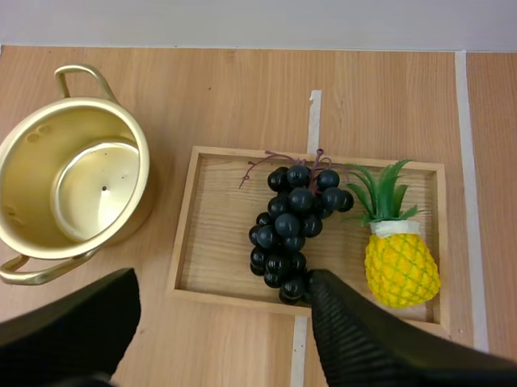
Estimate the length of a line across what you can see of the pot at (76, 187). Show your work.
Real span ≈ 19.5 cm
Edge pixels: (76, 64), (76, 266)
Apparent span = 266 - 64 = 202 px
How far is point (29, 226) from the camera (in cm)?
31.4
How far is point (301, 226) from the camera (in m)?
0.269
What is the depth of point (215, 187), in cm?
34.5
